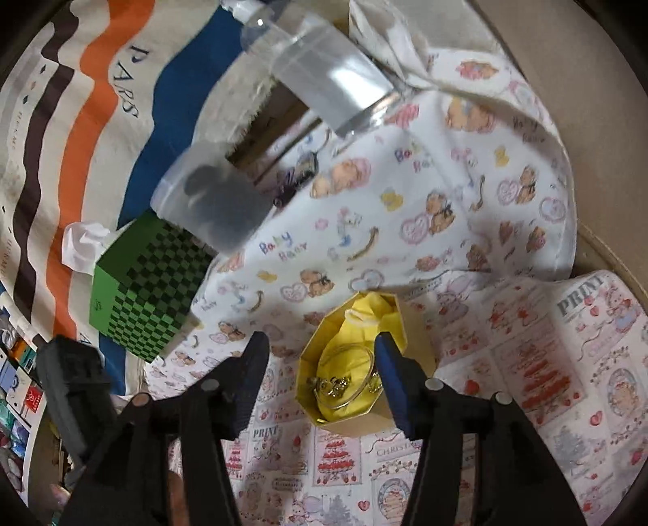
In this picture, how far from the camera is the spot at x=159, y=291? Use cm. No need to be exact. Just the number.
25
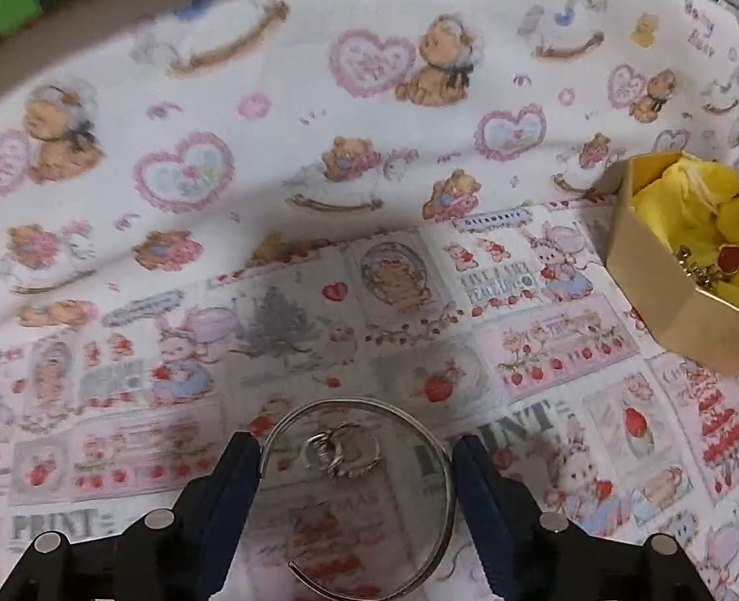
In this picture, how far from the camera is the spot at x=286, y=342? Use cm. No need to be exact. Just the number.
16
